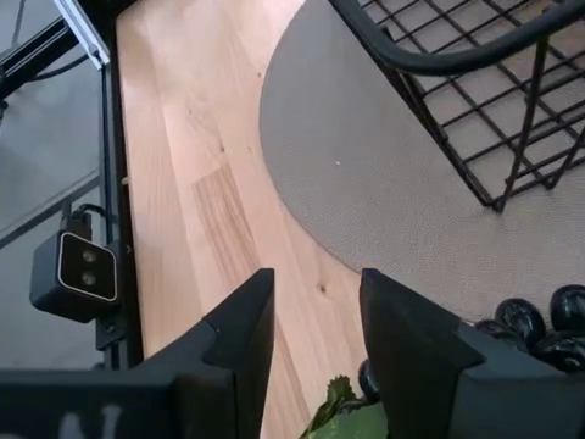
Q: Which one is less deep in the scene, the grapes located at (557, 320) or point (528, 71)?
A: grapes located at (557, 320)
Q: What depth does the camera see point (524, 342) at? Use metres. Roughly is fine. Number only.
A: 0.13
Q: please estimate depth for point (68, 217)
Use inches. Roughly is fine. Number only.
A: 11
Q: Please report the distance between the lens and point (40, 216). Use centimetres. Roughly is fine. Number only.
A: 166
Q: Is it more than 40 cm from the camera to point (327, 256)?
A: nope
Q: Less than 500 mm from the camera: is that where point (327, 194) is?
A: yep
